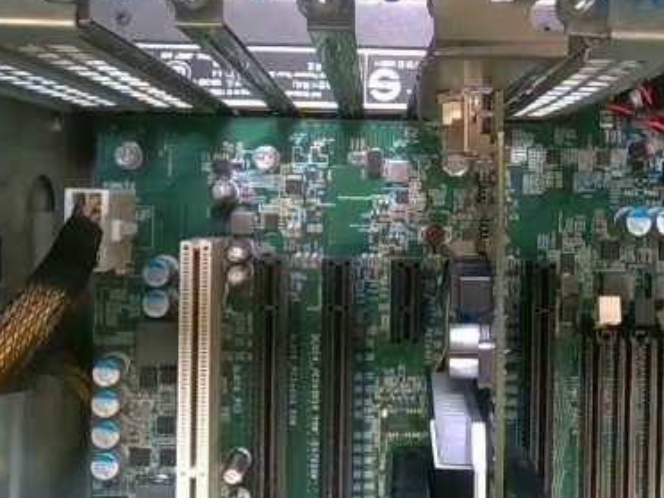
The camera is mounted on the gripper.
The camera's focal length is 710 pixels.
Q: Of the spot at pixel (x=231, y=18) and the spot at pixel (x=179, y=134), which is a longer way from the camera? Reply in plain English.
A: Between the spot at pixel (x=231, y=18) and the spot at pixel (x=179, y=134), the greater distance from the camera belongs to the spot at pixel (x=179, y=134).
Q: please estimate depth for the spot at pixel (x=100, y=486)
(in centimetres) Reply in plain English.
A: The spot at pixel (x=100, y=486) is at a depth of 22.5 cm.
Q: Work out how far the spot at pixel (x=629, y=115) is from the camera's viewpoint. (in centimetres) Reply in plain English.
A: The depth of the spot at pixel (x=629, y=115) is 20.8 cm.
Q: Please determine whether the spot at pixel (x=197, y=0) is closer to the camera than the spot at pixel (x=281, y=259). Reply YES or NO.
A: YES
